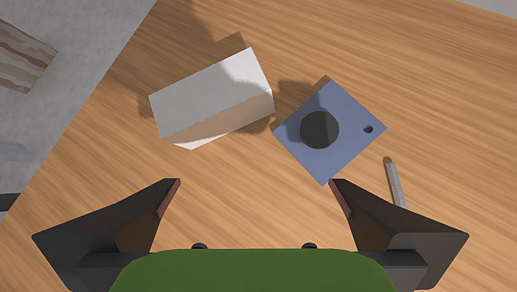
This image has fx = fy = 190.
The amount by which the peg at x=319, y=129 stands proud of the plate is 0.8 cm.
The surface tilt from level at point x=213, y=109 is 0 degrees.
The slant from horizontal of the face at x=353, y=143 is 0 degrees.
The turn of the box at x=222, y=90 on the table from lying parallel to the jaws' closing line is 23 degrees.
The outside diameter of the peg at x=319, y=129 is 3.3 cm.
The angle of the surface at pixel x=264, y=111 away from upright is 0 degrees.
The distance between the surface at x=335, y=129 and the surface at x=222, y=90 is 9.9 cm.
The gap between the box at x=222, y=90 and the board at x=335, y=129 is 1.5 cm.
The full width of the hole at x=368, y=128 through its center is 0.8 cm.
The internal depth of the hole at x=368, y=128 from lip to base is 0.6 cm.
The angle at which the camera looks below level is 77 degrees.
